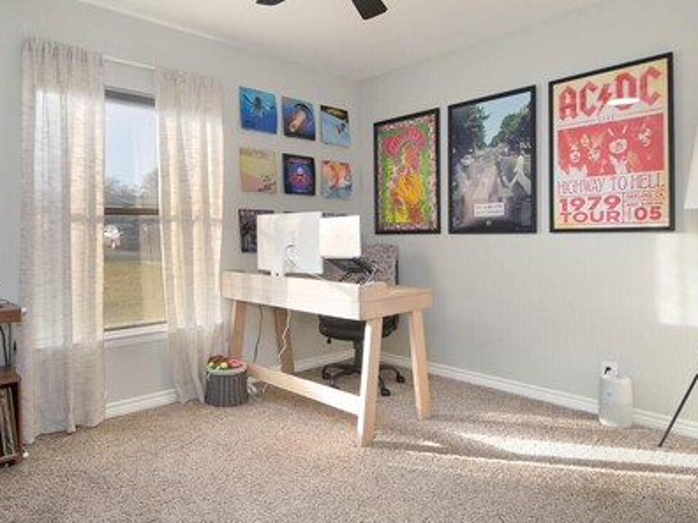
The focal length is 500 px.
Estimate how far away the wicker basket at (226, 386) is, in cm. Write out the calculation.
Endpoints: (204, 387), (248, 387)
Physical span ≈ 28.2 cm
Span in pixels = 248 − 204 = 44 px
Distance = focal length × physical span / span in pixels = 500 × 28.2 / 44 = 320.5 cm
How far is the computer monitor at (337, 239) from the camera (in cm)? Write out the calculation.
Endpoints: (340, 215), (340, 259)
Physical span ≈ 24.7 cm
Span in pixels = 259 − 215 = 44 px
Distance = focal length × physical span / span in pixels = 500 × 24.7 / 44 = 280.7 cm
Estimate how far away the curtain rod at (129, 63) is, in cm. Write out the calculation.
Endpoints: (102, 58), (154, 67)
Physical span ≈ 33.5 cm
Span in pixels = √((154 − 102)² + (67 − 58)²) = 53 px
Distance = focal length × physical span / span in pixels = 500 × 33.5 / 53 = 316.0 cm
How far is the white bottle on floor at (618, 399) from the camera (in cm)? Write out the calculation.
Endpoints: (611, 371), (611, 427)
Physical span ≈ 31.5 cm
Span in pixels = 427 − 371 = 56 px
Distance = focal length × physical span / span in pixels = 500 × 31.5 / 56 = 281.2 cm
